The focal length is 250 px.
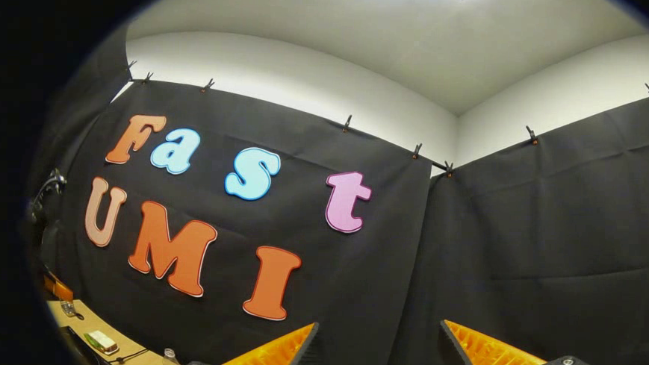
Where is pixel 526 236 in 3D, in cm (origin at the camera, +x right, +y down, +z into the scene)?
(59.6, 16.5, 51.0)

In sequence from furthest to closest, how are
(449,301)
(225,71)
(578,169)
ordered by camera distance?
(225,71)
(449,301)
(578,169)

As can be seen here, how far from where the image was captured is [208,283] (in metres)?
0.789

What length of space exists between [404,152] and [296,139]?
1.866 ft

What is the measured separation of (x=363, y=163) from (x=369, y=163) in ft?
0.102

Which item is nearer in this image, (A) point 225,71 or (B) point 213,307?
(B) point 213,307

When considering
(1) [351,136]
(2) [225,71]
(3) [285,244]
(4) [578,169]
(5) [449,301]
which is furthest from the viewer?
(2) [225,71]

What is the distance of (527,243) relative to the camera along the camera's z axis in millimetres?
493

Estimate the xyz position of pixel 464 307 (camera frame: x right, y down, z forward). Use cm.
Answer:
(44.4, 45.6, 57.8)

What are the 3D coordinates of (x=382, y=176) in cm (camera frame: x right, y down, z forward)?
(27.4, -3.5, 111.5)

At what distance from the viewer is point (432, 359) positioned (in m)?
0.546

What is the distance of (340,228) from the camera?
96.0cm

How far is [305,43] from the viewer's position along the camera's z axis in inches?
109.26

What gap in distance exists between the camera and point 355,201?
1023mm

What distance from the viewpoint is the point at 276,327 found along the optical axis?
750 mm

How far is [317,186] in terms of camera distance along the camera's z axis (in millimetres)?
1025

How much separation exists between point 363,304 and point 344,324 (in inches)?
4.67

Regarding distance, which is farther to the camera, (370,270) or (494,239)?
(370,270)

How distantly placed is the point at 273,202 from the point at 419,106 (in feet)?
8.496

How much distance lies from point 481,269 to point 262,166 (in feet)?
3.173

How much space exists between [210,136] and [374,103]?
2058 millimetres

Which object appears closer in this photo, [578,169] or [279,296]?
[578,169]

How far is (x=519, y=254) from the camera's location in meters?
0.502
